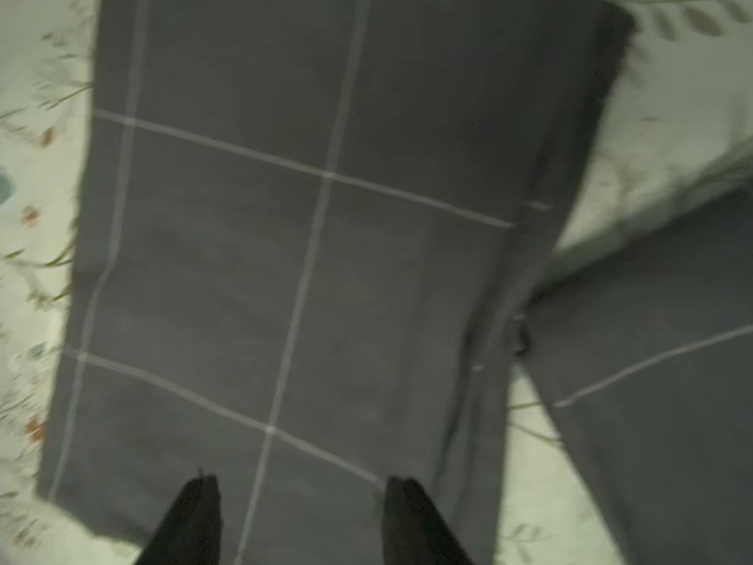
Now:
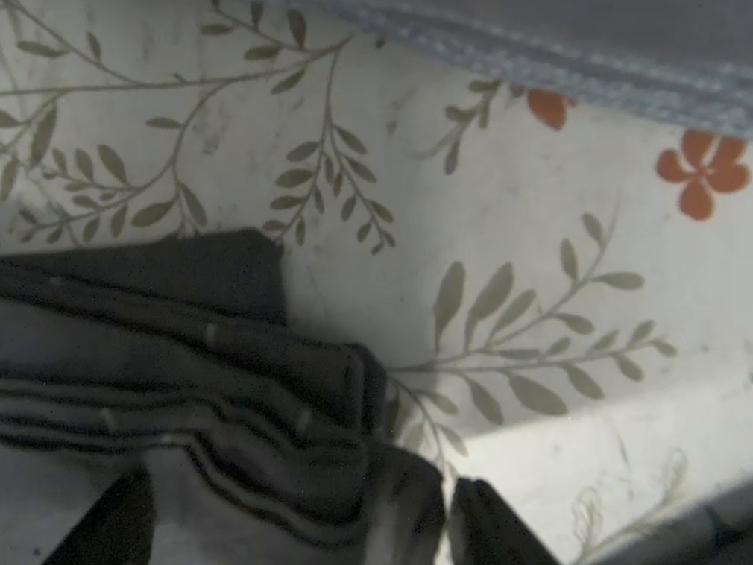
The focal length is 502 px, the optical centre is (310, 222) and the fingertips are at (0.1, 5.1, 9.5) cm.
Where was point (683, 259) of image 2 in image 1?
out of view
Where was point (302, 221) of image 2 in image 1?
out of view
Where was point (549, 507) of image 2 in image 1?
[707, 108]
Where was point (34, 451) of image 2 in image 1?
out of view
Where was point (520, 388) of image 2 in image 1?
[689, 15]
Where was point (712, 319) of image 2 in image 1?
out of view
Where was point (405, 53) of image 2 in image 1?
out of view
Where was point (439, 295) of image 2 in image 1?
out of view
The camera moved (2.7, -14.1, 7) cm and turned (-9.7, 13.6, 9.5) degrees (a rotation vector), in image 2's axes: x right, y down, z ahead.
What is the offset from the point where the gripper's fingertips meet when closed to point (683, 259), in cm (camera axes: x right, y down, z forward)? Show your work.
Same point in image 1: out of view, so can't triangulate
Depth by eye ≈ 9.6 cm
Right of the camera = (x − centre x) × depth / focal length = (683 − 310) × 9.6 / 502 = 7.1 cm
Down from the camera = (y − centre y) × depth / focal length = (259 − 222) × 9.6 / 502 = 0.7 cm
Offset = (right, down, depth) − fingertips = (7.1, 0.7, 9.6) − (0.1, 5.1, 9.5) = (7.0, -4.4, 0.1) cm
Would closing now pinch that exact spot? no
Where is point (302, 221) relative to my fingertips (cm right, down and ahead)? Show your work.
Same point in image 1: out of view, so can't triangulate
Depth by eye ≈ 9.8 cm
Right of the camera = (x − centre x) × depth / focal length = (302 − 310) × 9.8 / 502 = -0.2 cm
Down from the camera = (y − centre y) × depth / focal length = (221 − 222) × 9.8 / 502 = 0.0 cm
Offset = (right, down, depth) − fingertips = (-0.2, 0.0, 9.8) − (0.1, 5.1, 9.5) = (-0.3, -5.1, 0.3) cm
Would closing now pinch that exact spot? no
